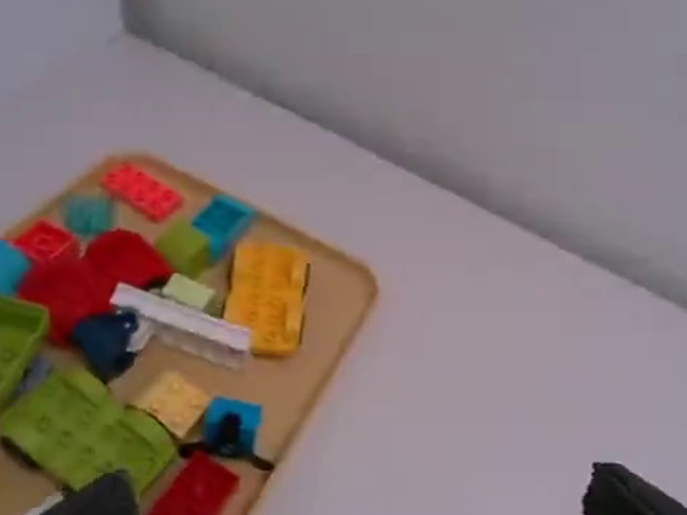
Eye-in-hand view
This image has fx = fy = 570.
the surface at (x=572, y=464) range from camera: 41 centimeters
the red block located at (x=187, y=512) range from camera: 32 centimeters
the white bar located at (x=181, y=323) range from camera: 38 centimeters
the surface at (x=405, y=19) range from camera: 52 centimeters
